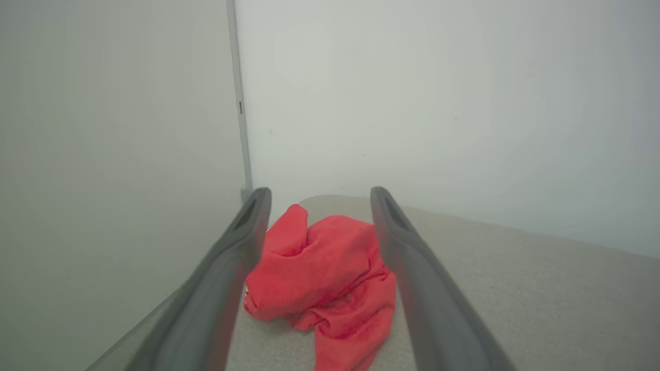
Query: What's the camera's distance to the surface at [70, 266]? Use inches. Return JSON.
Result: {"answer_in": 17.2}
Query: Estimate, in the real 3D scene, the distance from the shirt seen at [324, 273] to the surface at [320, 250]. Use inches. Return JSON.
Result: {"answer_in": 1.1}
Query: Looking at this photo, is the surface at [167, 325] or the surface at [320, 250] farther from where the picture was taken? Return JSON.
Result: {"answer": "surface at [320, 250]"}
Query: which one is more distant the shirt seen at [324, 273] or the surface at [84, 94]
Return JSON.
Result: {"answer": "surface at [84, 94]"}
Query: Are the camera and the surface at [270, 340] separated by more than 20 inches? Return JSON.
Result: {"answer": false}
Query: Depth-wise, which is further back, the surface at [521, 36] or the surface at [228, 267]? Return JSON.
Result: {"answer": "surface at [521, 36]"}
